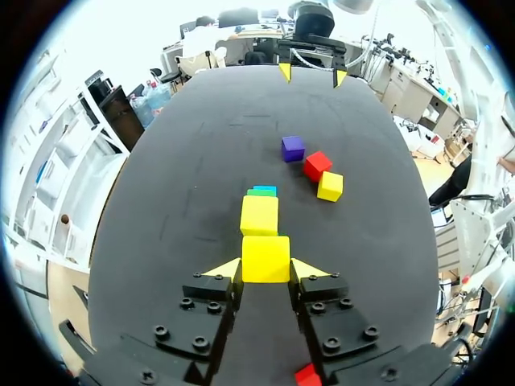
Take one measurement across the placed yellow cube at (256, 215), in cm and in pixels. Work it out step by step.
Physical size ≈ 3.1 cm
Edge pixels: (241, 215), (278, 215)
Size in pixels = 278 − 241 = 37 px
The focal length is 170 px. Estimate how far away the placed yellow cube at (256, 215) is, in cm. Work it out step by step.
Distance = focal length × physical size ÷ size in pixels = 170 × 3.1 ÷ 37 = 14.2 cm
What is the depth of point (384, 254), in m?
0.20
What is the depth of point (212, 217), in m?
0.23
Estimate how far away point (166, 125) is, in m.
0.34
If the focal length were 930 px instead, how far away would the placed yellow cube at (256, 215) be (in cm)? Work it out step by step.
Distance = focal length × physical size ÷ size in pixels = 930 × 3.1 ÷ 37 = 77.9 cm
